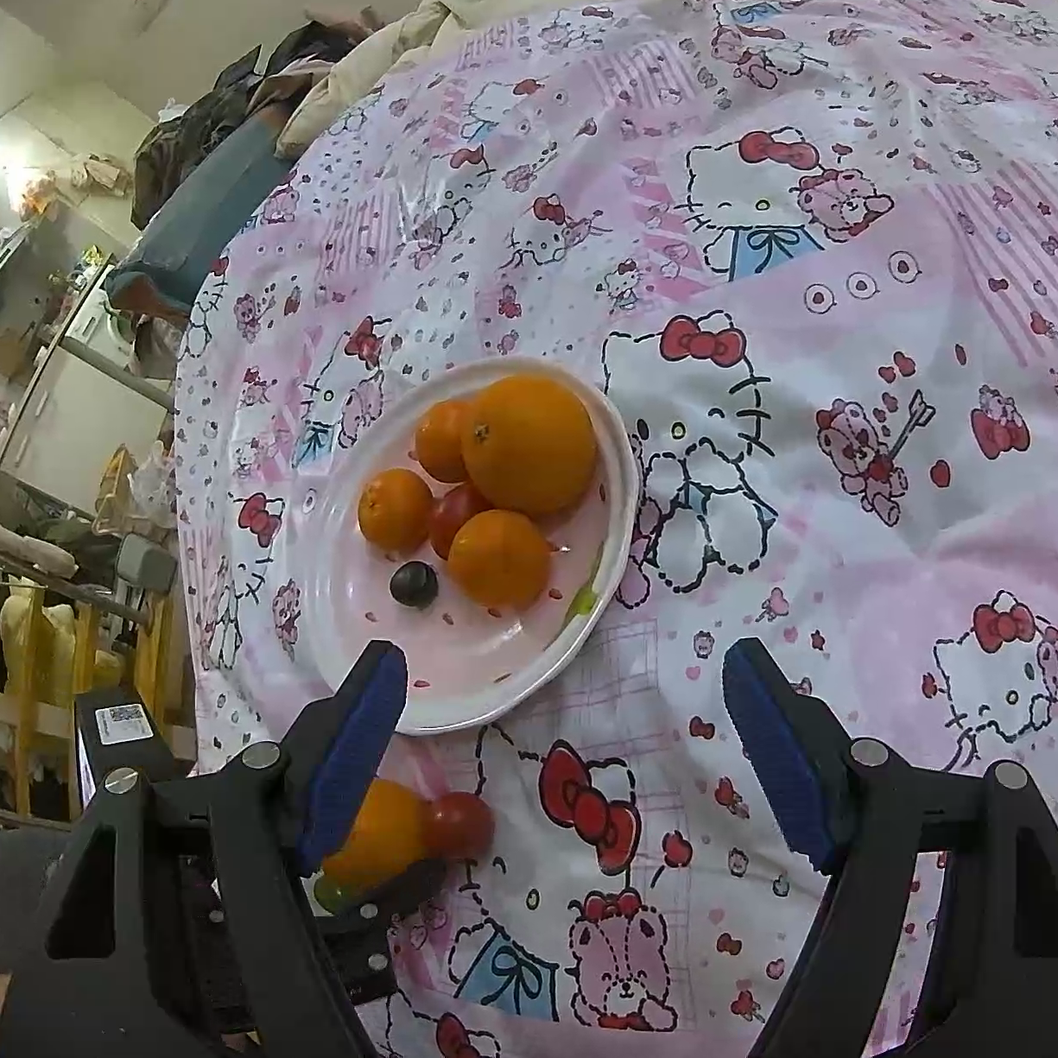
Query: In pixel coordinates where y counts downward from the top row, which of the medium orange located at [525, 436] or the red tomato located at [458, 826] has the smaller y value?
Result: The medium orange
Query: Does moving the patterned pink cloth located at [909, 272] to the image centre require increasing its x-coordinate?
Result: No
Query: Suppose the right arm holds the medium orange located at [525, 436] and the left arm holds the red tomato located at [458, 826], each across its width. Which arm has its fingers farther apart, right arm or left arm?
Result: Right arm
Query: Suppose the right arm holds the red tomato located at [458, 826] and the left arm holds the medium orange located at [525, 436], each across its width. Which arm has its fingers closer together, left arm or right arm?
Result: Right arm
Query: If a level laser beam moves downward across the image from its top, which of the medium orange located at [525, 436] or the red tomato located at [458, 826] does it cross first?
Result: The medium orange
